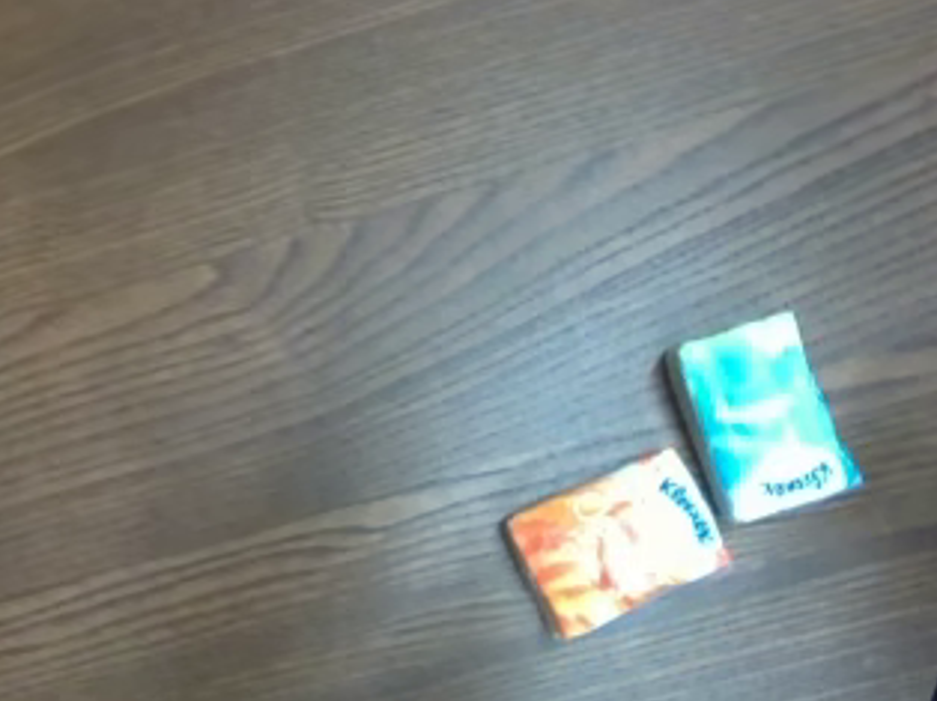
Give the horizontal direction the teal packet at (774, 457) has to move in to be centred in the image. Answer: left
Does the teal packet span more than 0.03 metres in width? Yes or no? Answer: Yes
